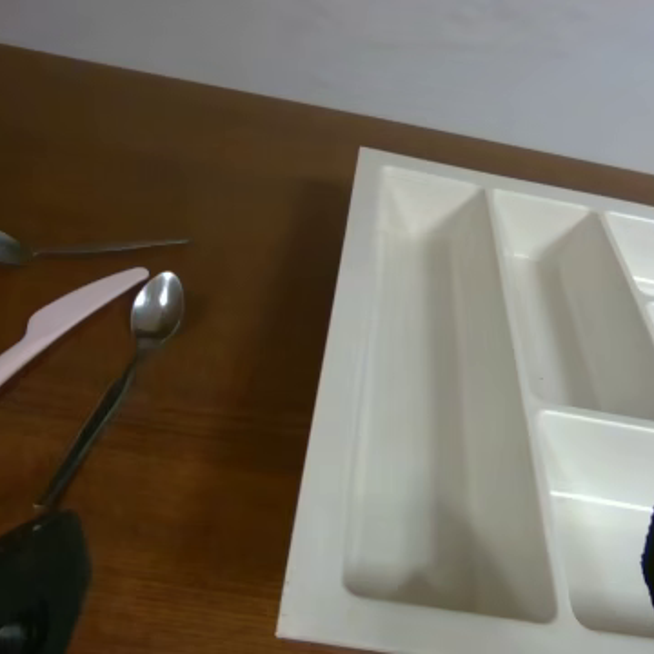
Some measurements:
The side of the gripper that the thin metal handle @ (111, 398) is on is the left.
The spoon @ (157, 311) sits 24.3cm from the gripper's fingertips.
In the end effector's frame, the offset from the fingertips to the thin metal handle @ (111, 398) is 12.3cm left, 8.0cm down and 16.4cm forward.
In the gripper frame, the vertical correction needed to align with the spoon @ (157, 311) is 5.5cm down.
